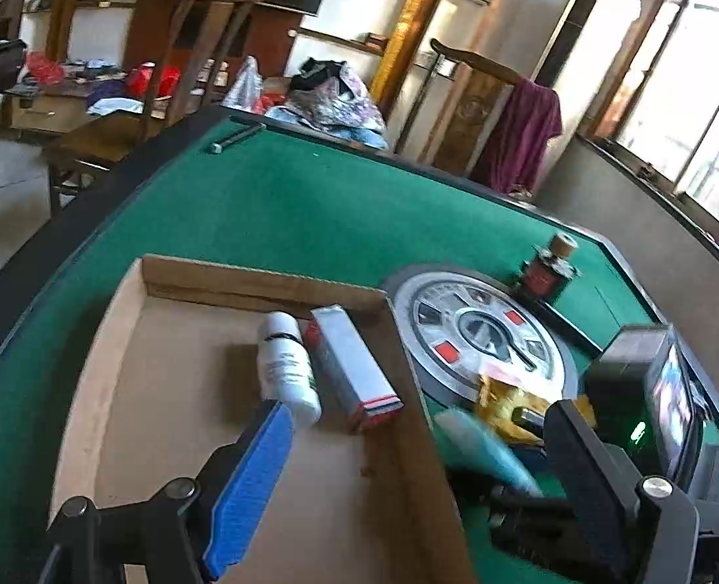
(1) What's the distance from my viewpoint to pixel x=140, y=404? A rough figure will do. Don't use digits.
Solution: two hundred twenty-six millimetres
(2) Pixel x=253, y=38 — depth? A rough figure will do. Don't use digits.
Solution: one thousand eight hundred eighty-eight millimetres
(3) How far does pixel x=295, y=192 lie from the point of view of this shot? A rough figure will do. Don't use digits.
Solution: five hundred nine millimetres
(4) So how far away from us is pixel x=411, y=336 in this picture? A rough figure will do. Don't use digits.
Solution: three hundred sixty millimetres
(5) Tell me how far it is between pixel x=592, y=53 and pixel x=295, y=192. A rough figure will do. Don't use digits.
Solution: one thousand eight hundred eighty-two millimetres
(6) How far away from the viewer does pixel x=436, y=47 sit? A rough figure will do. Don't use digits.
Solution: one thousand one hundred eighty-seven millimetres
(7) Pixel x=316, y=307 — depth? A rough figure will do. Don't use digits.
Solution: three hundred twenty-nine millimetres
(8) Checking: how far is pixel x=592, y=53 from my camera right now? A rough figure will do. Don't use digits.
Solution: one thousand five hundred one millimetres
